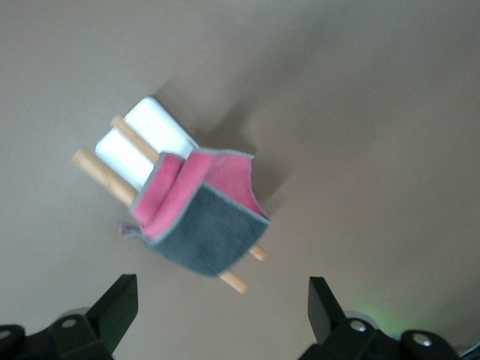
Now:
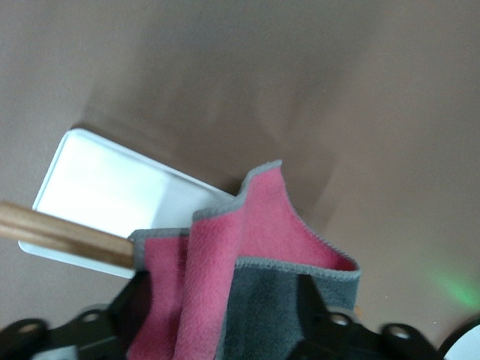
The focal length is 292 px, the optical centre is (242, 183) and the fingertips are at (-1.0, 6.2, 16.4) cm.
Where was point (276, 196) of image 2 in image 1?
[242, 172]
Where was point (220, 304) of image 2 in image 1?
[191, 192]
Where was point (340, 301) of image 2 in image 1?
[250, 229]
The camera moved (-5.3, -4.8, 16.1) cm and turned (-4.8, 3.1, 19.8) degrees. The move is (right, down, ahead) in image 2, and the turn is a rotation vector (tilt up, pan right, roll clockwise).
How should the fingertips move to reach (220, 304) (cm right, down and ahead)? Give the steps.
In image 1: (191, 192)
Lens distortion: small
Corrected for the turn = (191, 192) rotated by (4.8, -3.1, -19.8) degrees = (177, 188)
Parallax in y = 188 - 304 = -116 px
Pixels from centre = 188 - 183 = 5 px
Depth = (focal length * move down - pixels from centre * move ahead) / parallax = (292 * (-4.8) - 5 * 16.1) / (-116) = (-1401.6 - 80.5) / (-116) = -1482.1 / (-116) = 12.8 cm
Right of the camera = (x - centre x) * depth / focal length = (220 - 242) * 12.8 / 292 = -1.0 cm
Down from the camera = (y - centre y) * depth / focal length = (304 - 183) * 12.8 / 292 = 5.3 cm
Offset = (right, down, depth) - fingertips = (-1.0, 5.3, 12.8) - (-1.0, 6.2, 16.4) = (0.0, -0.9, -3.6) cm
Between the fingers? maybe
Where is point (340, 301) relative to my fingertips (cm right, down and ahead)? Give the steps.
In image 1: (250, 229)
Lens distortion: small
Corrected for the turn = (250, 229) rotated by (4.8, -3.1, -19.8) degrees = (245, 202)
Parallax in y = 202 - 301 = -99 px
Pixels from centre = 202 - 183 = 19 px
Depth = (focal length * move down - pixels from centre * move ahead) / parallax = (292 * (-4.8) - 19 * 16.1) / (-99) = (-1401.6 - 305.9) / (-99) = -1707.5 / (-99) = 17.2 cm
Right of the camera = (x - centre x) * depth / focal length = (340 - 242) * 17.2 / 292 = 5.8 cm
Down from the camera = (y - centre y) * depth / focal length = (301 - 183) * 17.2 / 292 = 7.0 cm
Offset = (right, down, depth) - fingertips = (5.8, 7.0, 17.2) - (-1.0, 6.2, 16.4) = (6.8, 0.8, 0.8) cm
Between the fingers? no
